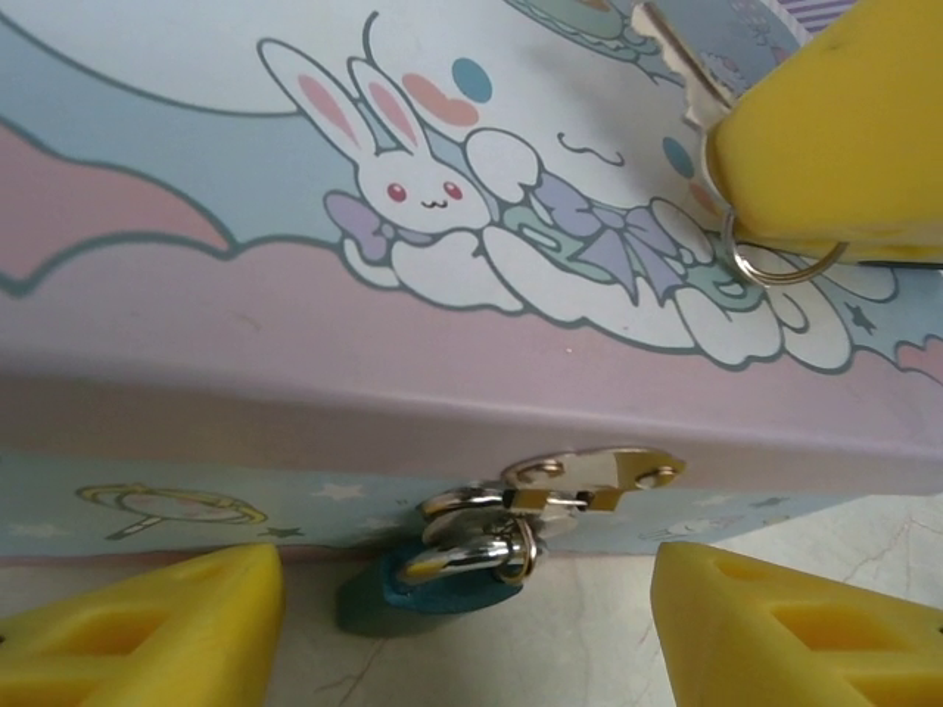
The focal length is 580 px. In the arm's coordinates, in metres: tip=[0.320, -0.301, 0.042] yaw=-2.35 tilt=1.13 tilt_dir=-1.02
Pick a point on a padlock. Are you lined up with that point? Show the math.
Padlock: pixel (454, 563)
Going straight down, the gripper lands at: (467, 574)
Offset right in the picture ≈ -0.004 m
Offset up in the picture ≈ 0.001 m
Picture right, in the arm's axes = (cos(yaw), sin(yaw)) = (cos(-2.35), sin(-2.35)) = (-0.703, -0.711)
Picture up, in the arm's axes = (-sin(yaw), cos(yaw)) = (0.711, -0.703)
Move = offset right · picture right + offset up · picture up = -0.004 · (-0.703, -0.711) + 0.001 · (0.711, -0.703) = (0.004, 0.002) m
New position = tip + move = (0.320, -0.301) + (0.004, 0.002) = (0.324, -0.299) m
Length of the move = √(0.004² + 0.002²) = 0.004 m
Lined up (within 0.02 m)? 0.004 < 0.02, so yes
